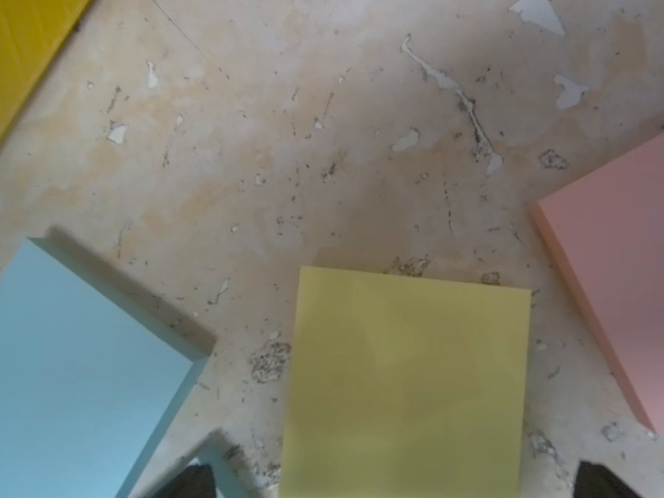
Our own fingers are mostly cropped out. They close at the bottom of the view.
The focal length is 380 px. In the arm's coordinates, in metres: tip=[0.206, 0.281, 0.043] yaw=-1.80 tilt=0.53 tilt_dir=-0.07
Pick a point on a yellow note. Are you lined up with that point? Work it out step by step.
Yellow note: pixel (406, 404)
Spot straight below the gripper: (390, 455)
Error right in the picture ≈ 0.005 m
Error up in the picture ≈ 0.014 m
Picture right, in the arm's axes = (cos(yaw), sin(yaw)) = (cos(-1.80), sin(-1.80)) = (-0.227, -0.974)
Picture up, in the arm's axes = (-sin(yaw), cos(yaw)) = (0.974, -0.227)
Move = error right · picture right + error up · picture up = 0.005 · (-0.227, -0.974) + 0.014 · (0.974, -0.227) = (0.013, -0.008) m
New position = tip + move = (0.206, 0.281) + (0.013, -0.008) = (0.219, 0.273) m
Distance to move = √(0.013² + (-0.008)²) = 0.015 m
Lined up (within 0.02 m)? 0.015 < 0.02, so yes
